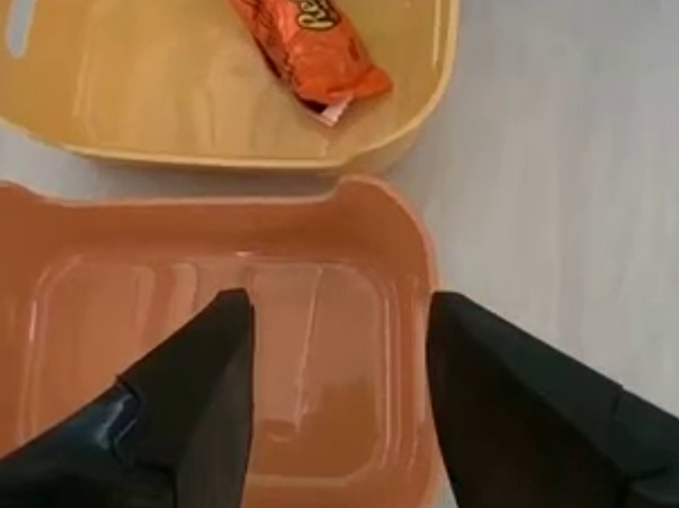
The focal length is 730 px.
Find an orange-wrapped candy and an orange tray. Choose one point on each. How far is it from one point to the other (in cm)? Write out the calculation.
Orange-wrapped candy: at (302, 30), depth: about 26.0 cm
Orange tray: at (73, 277), depth: about 26.7 cm
Difference across the image: about 12.2 cm
Depth difference = 26.7 - 26.0 = 0.7 cm
Straight-line distance = sqrt(difference across the image^2 + depth difference^2) = sqrt(12.2^2 + 0.7^2) = 12.2 cm
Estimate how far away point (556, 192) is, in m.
0.25
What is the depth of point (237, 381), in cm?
8.5
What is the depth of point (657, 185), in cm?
24.7
